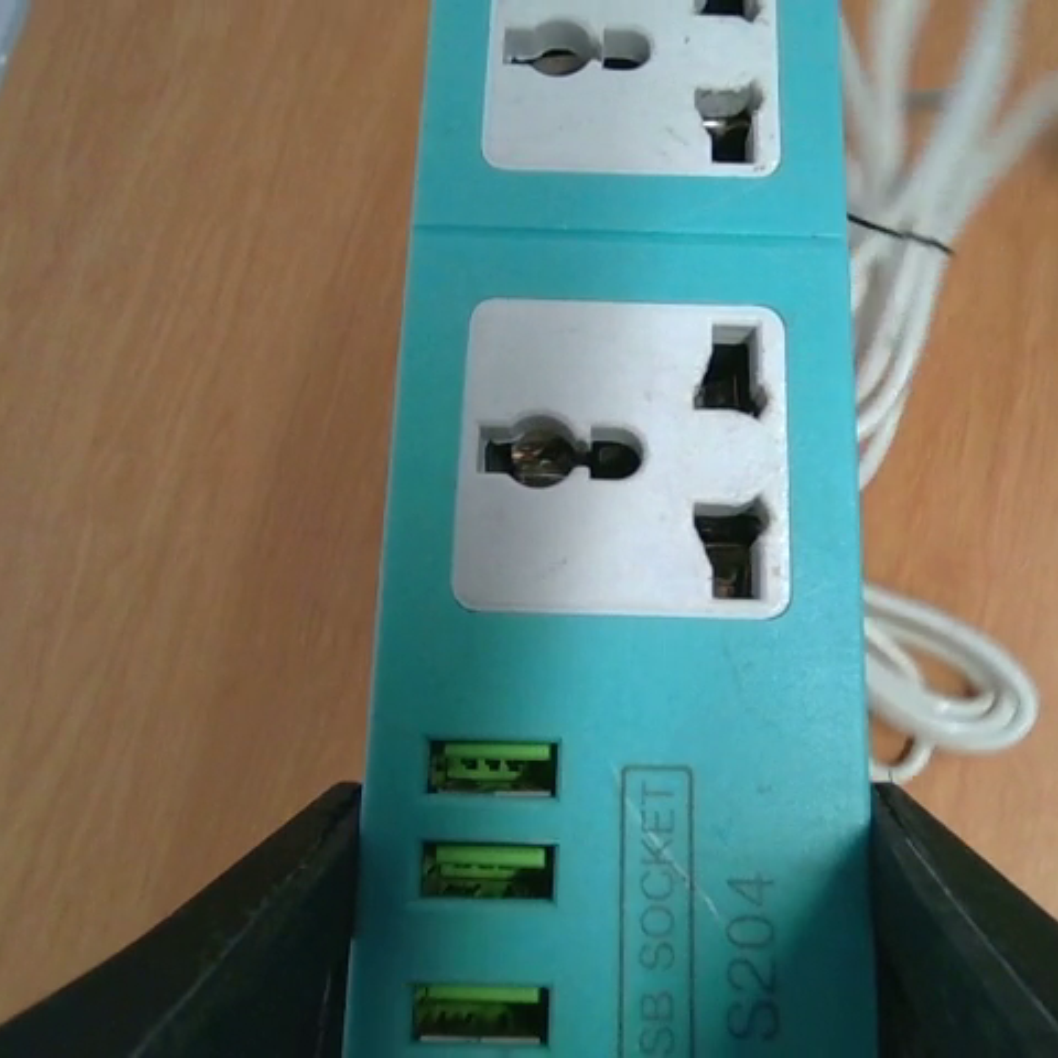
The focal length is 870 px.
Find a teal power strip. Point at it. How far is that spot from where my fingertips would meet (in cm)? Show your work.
Where the fingertips would meet: pixel (611, 828), depth ≈ 9.5 cm
Teal power strip: pixel (616, 803), depth ≈ 8.0 cm
Ahead = object depth − fingertip depth = 8.0 − 9.5 = -1.5 cm
Right of the fingertips ≈ 0.0 cm
Down from the fingertips ≈ -0.8 cm
Distance = √(ahead² + right² + down²) = √((-1.5)² + 0.0² + (-0.8)²) = 1.7 cm
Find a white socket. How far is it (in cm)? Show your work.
Pixel: (600, 87)
Opposite edges: (488, 89), (776, 89)
Size in the image = 776 − 488 = 288 px
Real size ≈ 3.3 cm
Depth = focal length × real size / size in the image = 870 × 3.3 / 288 = 10.0 cm
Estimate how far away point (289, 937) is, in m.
0.07
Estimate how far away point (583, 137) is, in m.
0.10
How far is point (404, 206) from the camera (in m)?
0.41
